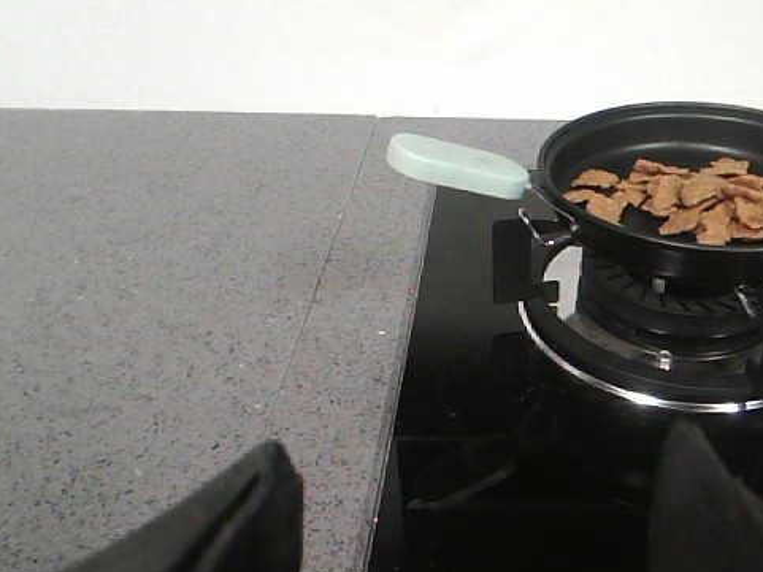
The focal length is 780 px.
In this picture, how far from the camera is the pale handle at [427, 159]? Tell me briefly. Roughly 12.9 inches from the viewpoint.
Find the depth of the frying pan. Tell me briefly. It's about 18.0 inches away.
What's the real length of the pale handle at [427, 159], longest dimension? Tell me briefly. Estimated 2.5 inches.
